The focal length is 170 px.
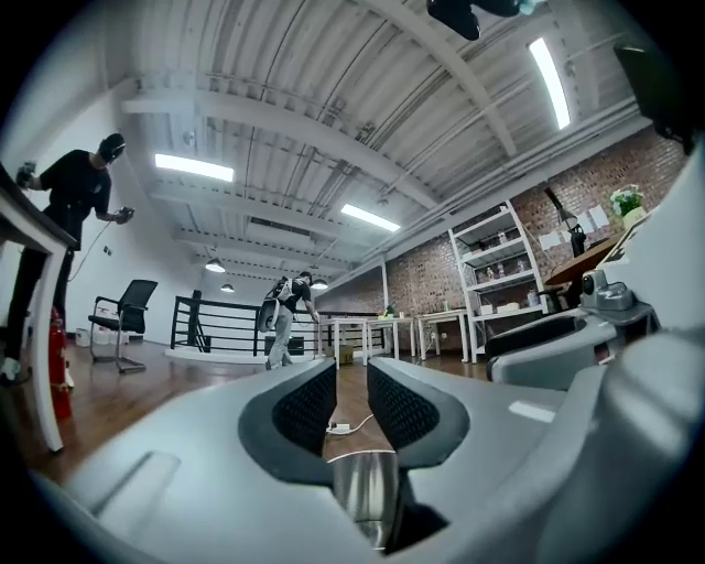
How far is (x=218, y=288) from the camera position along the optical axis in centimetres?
464.8

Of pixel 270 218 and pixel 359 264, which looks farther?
pixel 359 264

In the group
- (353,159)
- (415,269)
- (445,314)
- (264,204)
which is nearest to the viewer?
(353,159)

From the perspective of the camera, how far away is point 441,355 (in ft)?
8.38

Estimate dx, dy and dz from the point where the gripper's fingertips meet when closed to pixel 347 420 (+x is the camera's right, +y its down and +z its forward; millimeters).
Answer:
(-32, 818, 709)

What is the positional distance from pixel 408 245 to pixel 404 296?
1.26m

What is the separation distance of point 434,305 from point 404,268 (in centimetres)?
118.9

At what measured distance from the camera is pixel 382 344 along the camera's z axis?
3.81m

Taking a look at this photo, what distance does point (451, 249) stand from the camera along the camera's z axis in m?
2.88

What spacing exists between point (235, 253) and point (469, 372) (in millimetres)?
6265

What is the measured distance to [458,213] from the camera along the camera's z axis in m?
2.81

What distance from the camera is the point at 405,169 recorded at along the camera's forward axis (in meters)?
2.37

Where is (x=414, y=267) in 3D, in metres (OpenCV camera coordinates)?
(1.425, -0.223, 3.587)

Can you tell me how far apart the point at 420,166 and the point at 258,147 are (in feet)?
8.16

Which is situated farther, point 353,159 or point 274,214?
point 274,214

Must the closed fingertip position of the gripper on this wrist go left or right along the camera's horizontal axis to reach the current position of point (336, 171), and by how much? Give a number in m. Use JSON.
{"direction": "left", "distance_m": 0.249}

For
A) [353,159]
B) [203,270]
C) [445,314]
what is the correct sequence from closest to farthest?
[353,159] → [445,314] → [203,270]

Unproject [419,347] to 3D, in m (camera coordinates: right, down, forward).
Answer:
(1.380, 1.444, 3.089)

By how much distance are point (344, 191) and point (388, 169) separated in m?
1.01

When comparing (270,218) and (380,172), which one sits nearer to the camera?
(380,172)

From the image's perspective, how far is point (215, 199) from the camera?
236.4 centimetres

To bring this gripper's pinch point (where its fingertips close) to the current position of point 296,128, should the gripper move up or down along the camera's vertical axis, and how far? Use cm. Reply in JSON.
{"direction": "up", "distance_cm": 171.6}

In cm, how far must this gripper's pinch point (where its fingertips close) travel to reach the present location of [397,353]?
295.0

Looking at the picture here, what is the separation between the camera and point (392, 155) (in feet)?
7.06

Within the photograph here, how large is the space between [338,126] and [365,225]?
7.664 ft

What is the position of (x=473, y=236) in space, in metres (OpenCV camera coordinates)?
(1.935, -0.649, 2.250)

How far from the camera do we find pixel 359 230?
4.05 metres
